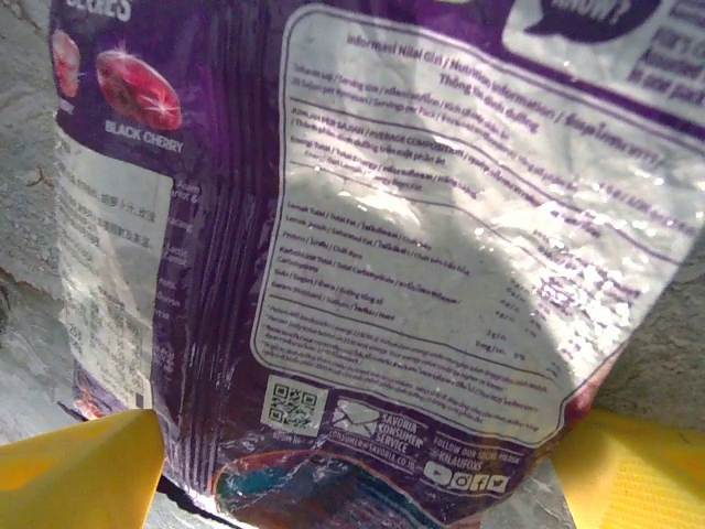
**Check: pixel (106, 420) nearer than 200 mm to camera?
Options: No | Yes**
Yes

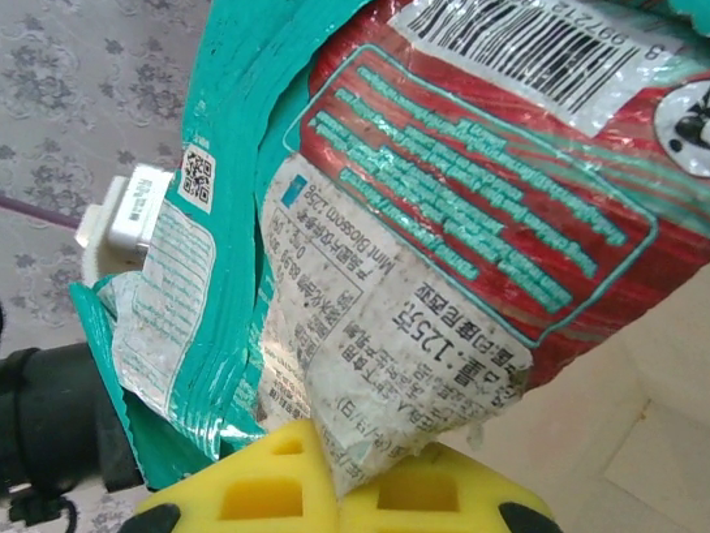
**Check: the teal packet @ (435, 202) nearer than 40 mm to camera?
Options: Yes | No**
No

